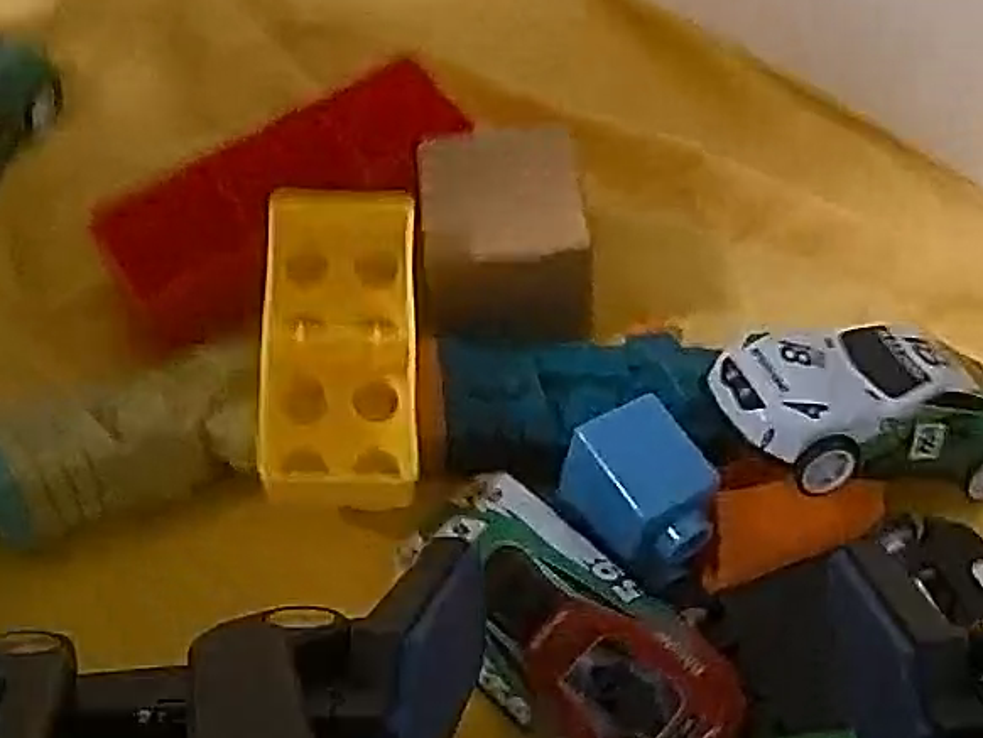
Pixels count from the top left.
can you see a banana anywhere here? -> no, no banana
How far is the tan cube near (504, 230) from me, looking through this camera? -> 21.7 cm
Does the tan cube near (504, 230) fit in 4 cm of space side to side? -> yes
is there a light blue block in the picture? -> yes, there is
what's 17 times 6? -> 17 times 6 is 102.
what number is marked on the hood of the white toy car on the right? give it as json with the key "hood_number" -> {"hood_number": "18"}
